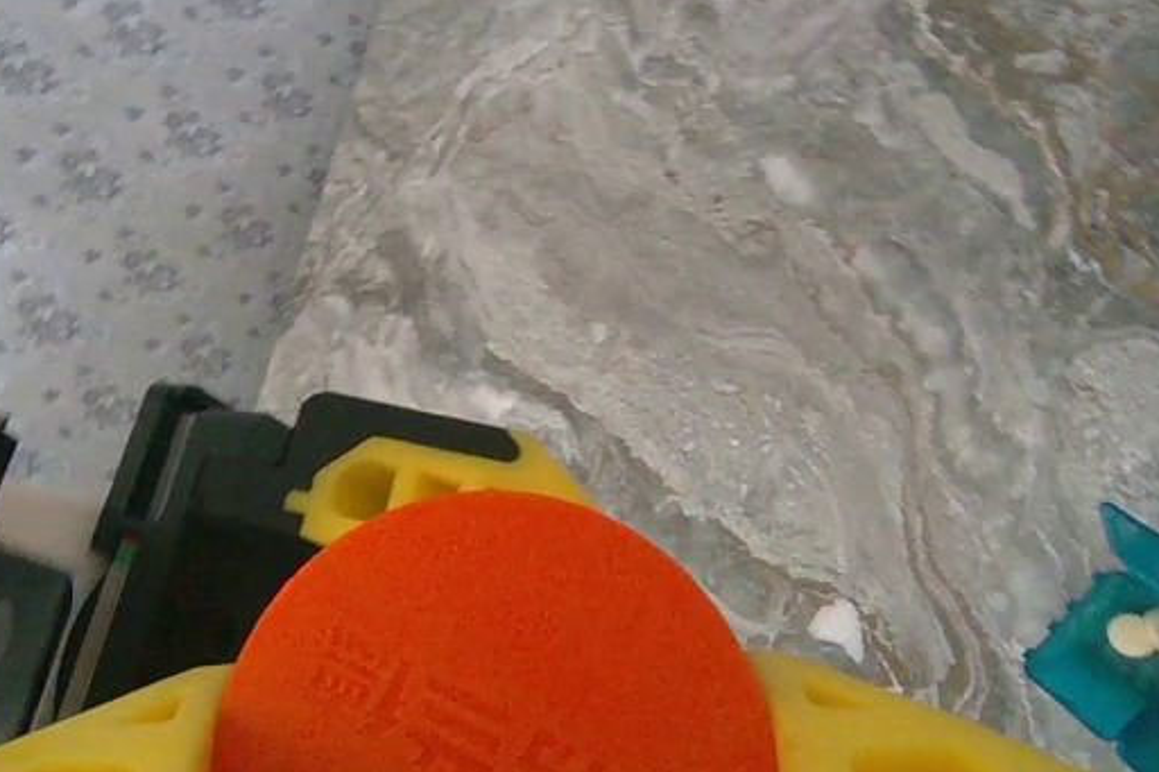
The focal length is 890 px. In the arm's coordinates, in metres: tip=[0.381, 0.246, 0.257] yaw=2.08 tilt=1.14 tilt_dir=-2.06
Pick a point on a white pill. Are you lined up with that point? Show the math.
White pill: at (1132, 637)
Going straight down, the gripper lands at: (488, 711)
Gap right in the picture ~ 0.000 m
Gap up in the picture ~ 0.025 m
Picture right, in the arm's axes = (cos(yaw), sin(yaw)) = (cos(2.08), sin(2.08)) = (-0.487, 0.873)
Picture up, in the arm's axes = (-sin(yaw), cos(yaw)) = (-0.873, -0.487)
Move = gap right * picture right + gap up * picture up = 0.000 * (-0.487, 0.873) + 0.025 * (-0.873, -0.487) = (-0.022, -0.012) m
Goal = tip + move = (0.381, 0.246) + (-0.022, -0.012) = (0.359, 0.234) m
Distance to move = sqrt((-0.022)**2 + (-0.012)**2) = 0.025 m
Lined up (within 0.02 m)? 0.025 >= 0.02, so no
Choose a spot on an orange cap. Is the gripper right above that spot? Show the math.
Orange cap: at (492, 714)
Going straight down, the gripper lands at: (488, 711)
Gap right in the picture ~ 0.018 m
Gap up in the picture ~ -0.002 m
Picture right, in the arm's axes = (cos(yaw), sin(yaw)) = (cos(2.08), sin(2.08)) = (-0.487, 0.873)
Picture up, in the arm's axes = (-sin(yaw), cos(yaw)) = (-0.873, -0.487)
Move = gap right * picture right + gap up * picture up = 0.018 * (-0.487, 0.873) + (-0.002) * (-0.873, -0.487) = (-0.007, 0.017) m
Goal = tip + move = (0.381, 0.246) + (-0.007, 0.017) = (0.374, 0.263) m
Distance to move = sqrt((-0.007)**2 + 0.017**2) = 0.018 m
Lined up (within 0.02 m)? 0.018 < 0.02, so yes
